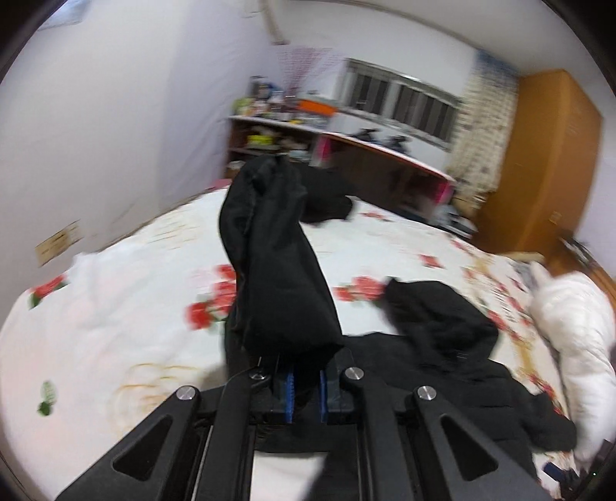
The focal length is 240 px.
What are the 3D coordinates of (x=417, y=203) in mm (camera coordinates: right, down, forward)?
(812, -440, 1518)

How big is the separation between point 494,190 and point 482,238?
0.444 meters

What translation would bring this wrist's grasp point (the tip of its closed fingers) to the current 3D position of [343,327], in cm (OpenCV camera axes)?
(7.1, 7.7, 27.9)

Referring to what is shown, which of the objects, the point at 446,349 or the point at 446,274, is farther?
the point at 446,274

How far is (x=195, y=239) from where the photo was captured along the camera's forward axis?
442mm

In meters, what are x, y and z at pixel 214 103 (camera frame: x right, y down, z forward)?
(-0.594, -1.072, 1.221)

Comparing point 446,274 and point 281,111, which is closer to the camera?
point 446,274

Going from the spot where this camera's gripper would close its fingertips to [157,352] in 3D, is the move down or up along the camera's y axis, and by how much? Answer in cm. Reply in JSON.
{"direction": "down", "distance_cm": 8.2}

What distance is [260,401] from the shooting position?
6.8cm

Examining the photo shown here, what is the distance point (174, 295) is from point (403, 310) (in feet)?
1.363

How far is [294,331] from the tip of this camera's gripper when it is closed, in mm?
49

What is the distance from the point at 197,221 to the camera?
1.579 feet

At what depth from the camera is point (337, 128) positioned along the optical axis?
67.30 inches

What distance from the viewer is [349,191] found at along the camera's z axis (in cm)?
97.3

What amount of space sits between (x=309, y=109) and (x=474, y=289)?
1.658 meters

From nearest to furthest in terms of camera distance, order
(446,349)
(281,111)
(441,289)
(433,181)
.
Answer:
1. (446,349)
2. (441,289)
3. (433,181)
4. (281,111)

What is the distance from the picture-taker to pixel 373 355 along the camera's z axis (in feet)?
1.002

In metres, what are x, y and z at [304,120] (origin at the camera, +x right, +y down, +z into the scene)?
(0.005, -1.104, 1.574)

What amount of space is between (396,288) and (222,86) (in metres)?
1.631

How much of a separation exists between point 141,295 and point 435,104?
7.333 ft

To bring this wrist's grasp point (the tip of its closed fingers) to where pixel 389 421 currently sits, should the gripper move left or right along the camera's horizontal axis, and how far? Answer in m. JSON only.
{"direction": "right", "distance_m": 0.024}

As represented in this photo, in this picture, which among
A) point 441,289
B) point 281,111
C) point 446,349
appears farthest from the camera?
point 281,111

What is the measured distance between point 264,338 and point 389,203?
1.754 meters

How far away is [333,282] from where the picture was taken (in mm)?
512

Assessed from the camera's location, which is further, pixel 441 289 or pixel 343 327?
pixel 441 289

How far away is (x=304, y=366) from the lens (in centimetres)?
8.9

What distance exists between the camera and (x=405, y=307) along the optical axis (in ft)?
1.424
